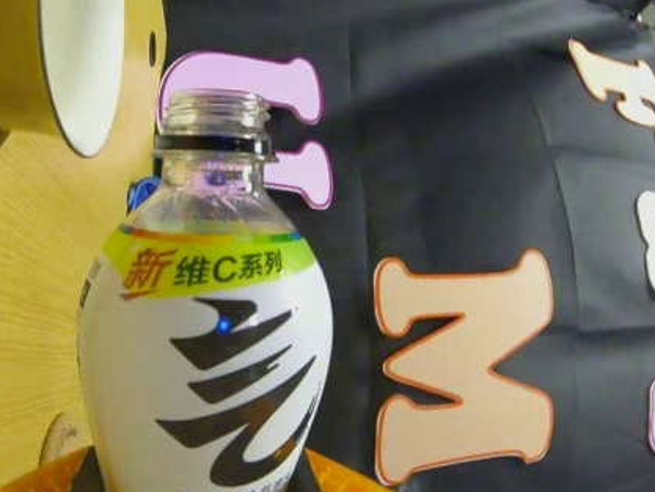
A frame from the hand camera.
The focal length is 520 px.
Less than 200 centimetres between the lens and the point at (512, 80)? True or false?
true
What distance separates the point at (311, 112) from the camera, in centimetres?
Depth: 77.8 centimetres.
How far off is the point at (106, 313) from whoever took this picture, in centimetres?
Approximately 8.1 centimetres.
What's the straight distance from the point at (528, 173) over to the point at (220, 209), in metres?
Looks like 0.833 metres.
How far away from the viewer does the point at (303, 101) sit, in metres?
About 0.780 metres.
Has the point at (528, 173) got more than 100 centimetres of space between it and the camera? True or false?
false
